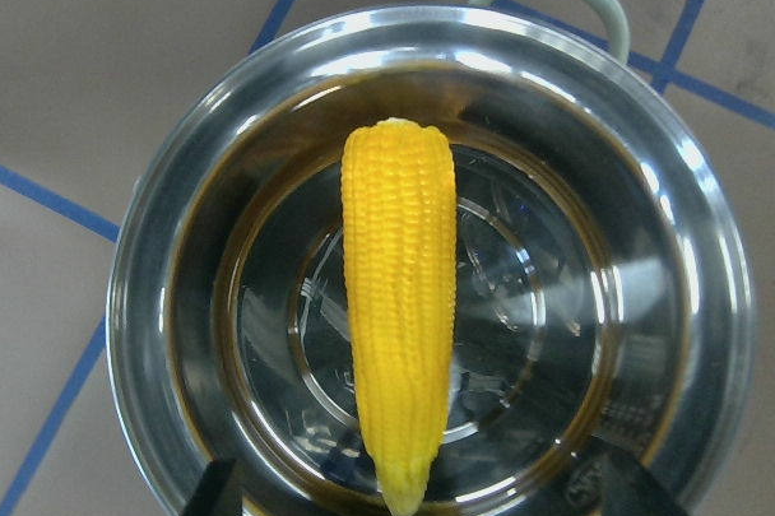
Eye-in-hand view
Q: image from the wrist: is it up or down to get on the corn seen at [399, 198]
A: up
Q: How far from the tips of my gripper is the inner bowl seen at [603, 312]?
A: 0.156 metres
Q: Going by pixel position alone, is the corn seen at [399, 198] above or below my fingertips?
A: above
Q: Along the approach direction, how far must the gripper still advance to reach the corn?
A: 0.110 metres
